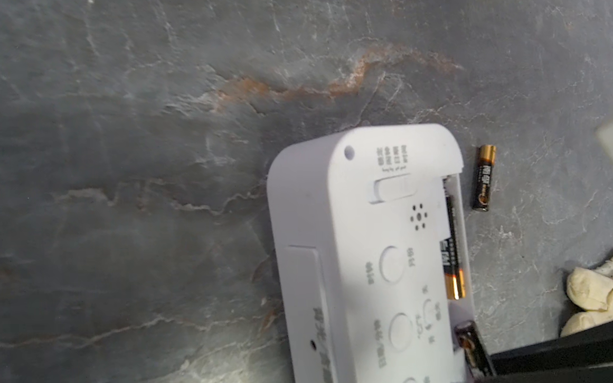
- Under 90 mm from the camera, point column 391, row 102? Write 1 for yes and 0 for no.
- 0
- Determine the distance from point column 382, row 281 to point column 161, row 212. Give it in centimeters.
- about 7.8 cm
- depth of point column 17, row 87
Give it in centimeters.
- about 10.8 cm
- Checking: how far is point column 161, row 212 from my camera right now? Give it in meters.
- about 0.126 m
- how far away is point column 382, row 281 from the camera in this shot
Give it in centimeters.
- about 11.6 cm
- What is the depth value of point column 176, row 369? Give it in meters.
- about 0.124 m
